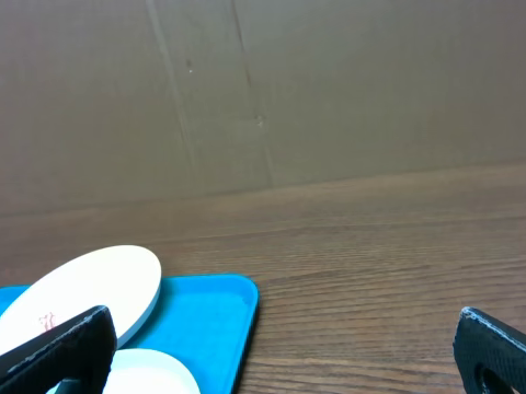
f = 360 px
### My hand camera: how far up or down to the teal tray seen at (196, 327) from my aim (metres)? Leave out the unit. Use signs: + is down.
0.202

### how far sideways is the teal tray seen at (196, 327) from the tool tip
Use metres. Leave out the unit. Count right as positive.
-0.089

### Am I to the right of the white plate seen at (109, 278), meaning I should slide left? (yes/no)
Yes

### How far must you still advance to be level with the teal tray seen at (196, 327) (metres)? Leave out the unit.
0.201

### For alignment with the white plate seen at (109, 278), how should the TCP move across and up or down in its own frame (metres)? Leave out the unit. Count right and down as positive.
-0.221, 0.209

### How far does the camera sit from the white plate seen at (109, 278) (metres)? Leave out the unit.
0.446

